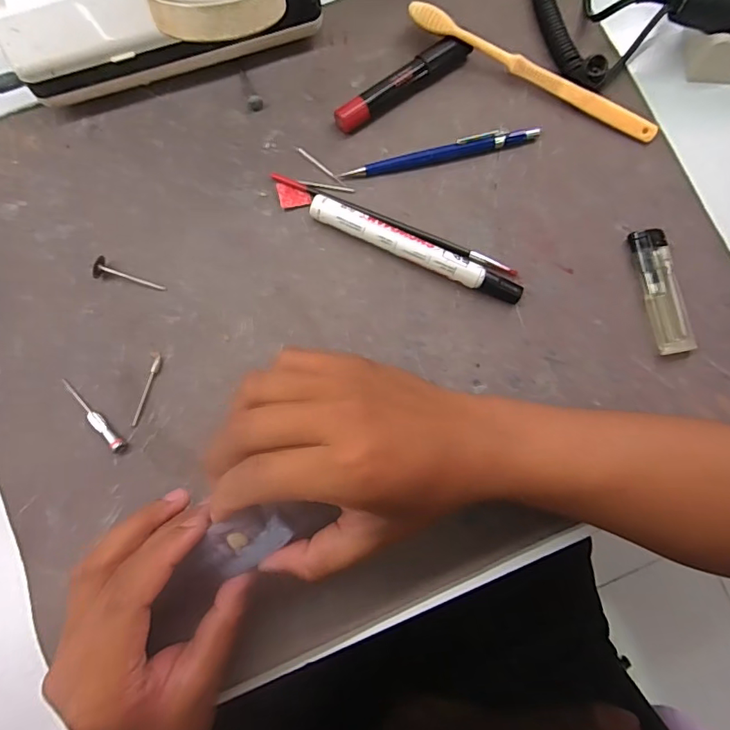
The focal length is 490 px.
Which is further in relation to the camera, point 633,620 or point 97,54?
point 633,620

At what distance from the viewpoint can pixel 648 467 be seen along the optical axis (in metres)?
0.243

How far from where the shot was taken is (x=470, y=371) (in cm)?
30.9

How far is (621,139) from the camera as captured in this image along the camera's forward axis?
1.102ft

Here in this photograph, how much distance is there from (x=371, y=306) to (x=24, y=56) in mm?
251

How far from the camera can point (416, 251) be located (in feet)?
1.007

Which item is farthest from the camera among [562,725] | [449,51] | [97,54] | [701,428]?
[562,725]

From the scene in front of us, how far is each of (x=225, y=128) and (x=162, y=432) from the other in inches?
8.17

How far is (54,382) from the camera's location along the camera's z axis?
30.4cm

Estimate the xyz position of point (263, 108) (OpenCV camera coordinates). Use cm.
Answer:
(-7.0, -17.7, 33.5)

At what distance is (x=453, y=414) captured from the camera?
9.38 inches

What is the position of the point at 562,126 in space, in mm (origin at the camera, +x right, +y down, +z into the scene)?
(136, -164, 335)

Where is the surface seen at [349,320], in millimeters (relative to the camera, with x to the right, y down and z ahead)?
(-10, -29, 314)

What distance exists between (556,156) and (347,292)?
0.171 meters

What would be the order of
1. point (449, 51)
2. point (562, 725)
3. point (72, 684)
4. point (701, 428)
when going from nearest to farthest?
point (72, 684)
point (701, 428)
point (449, 51)
point (562, 725)

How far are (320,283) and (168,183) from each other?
123mm

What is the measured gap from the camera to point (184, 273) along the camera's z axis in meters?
0.317

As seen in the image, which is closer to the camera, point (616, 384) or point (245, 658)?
point (245, 658)

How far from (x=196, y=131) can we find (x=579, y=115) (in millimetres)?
264

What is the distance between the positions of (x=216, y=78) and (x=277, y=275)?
0.150m

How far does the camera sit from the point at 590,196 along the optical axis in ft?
1.083

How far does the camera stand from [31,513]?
29.0cm

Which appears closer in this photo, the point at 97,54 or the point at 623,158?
the point at 97,54
